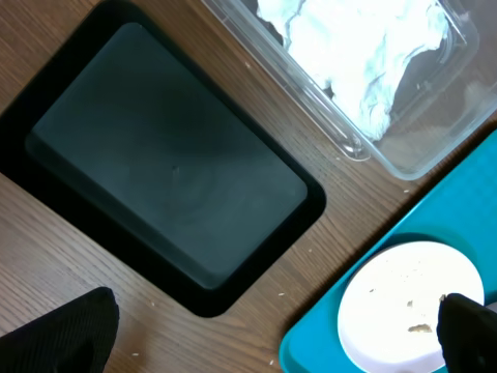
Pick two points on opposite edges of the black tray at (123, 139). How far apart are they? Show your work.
Actual size ~ 29.7 cm
Opposite edges: (44, 66), (260, 275)
Size in pixels = sqrt((260 - 44)**2 + (275 - 66)**2) = 301 px
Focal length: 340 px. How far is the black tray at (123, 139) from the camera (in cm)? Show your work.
Distance from the camera = focal length * actual size / size in pixels = 340 * 29.7 / 301 = 33.5 cm
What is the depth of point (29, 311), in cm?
36.0
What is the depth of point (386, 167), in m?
0.362
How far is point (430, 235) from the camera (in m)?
0.407
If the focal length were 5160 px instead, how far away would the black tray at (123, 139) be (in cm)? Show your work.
Distance from the camera = focal length * actual size / size in pixels = 5160 * 29.7 / 301 = 509.1 cm
